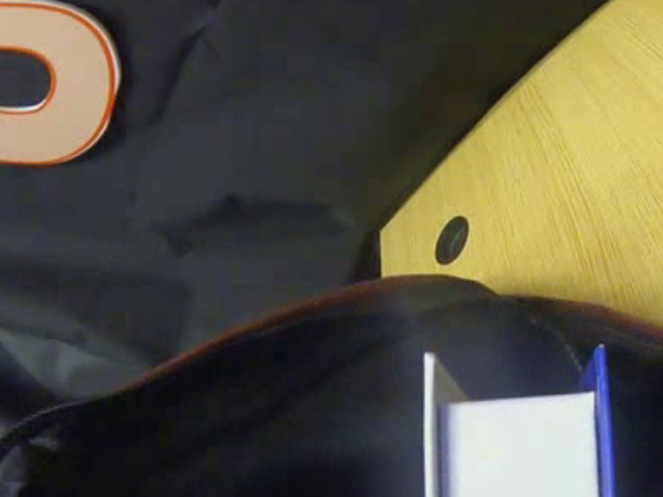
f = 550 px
Question: Checking: how far is the point at (522, 284) from my camera right now (metres)?
Answer: 0.421

Question: Tell me which of the point at (373, 182) and the point at (130, 51) sits nearer to the lens.
Answer: point at (130, 51)

Question: Please tell me the depth of the point at (148, 272) as seen from the camera. I need it in metres.
Answer: 0.702

Question: How far into the scene is the point at (146, 309), counting from the camera (metres)?
Answer: 0.705

Question: Measure the straight-line distance from the point at (148, 272) to the point at (373, 182). I need it in metres.
Answer: 0.321

Question: Distance from camera: which is greater, the point at (549, 44) or the point at (563, 484)?
Answer: point at (549, 44)

